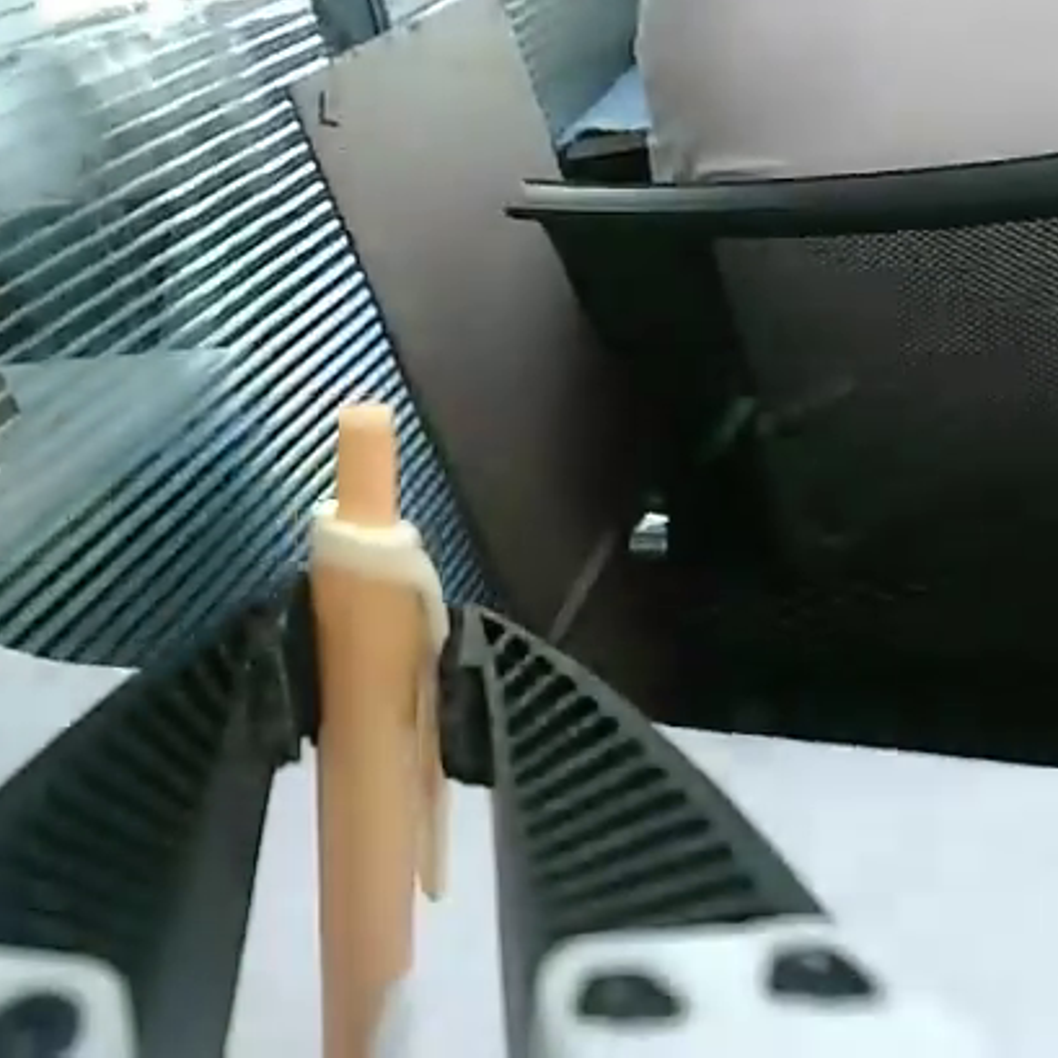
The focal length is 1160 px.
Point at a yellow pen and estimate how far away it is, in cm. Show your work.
Position in the image: (360, 826)
Edge pixels: (373, 401), (390, 1009)
Apparent size = √((390 − 373)² + (1009 − 401)²) = 608 px
Real size ≈ 7.9 cm
Depth = focal length × real size / apparent size = 1160 × 7.9 / 608 = 15.1 cm
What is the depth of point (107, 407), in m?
0.930
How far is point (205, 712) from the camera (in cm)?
10.7
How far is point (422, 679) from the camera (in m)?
0.133
